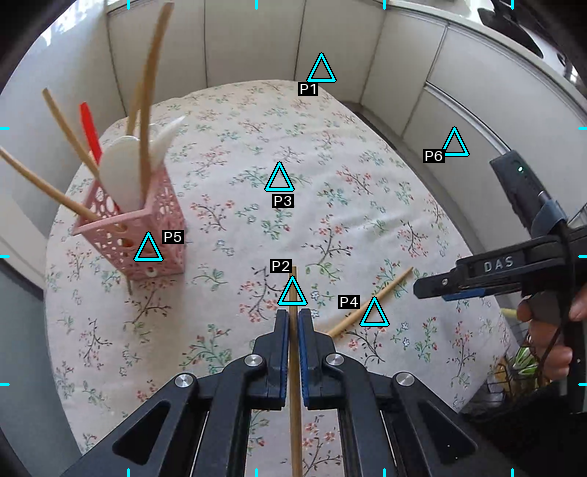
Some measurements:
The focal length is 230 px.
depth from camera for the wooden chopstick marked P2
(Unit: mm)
140
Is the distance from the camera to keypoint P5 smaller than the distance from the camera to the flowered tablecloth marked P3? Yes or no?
Yes.
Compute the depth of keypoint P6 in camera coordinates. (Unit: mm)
598
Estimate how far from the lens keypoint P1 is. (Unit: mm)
788
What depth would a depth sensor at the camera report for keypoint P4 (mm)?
217
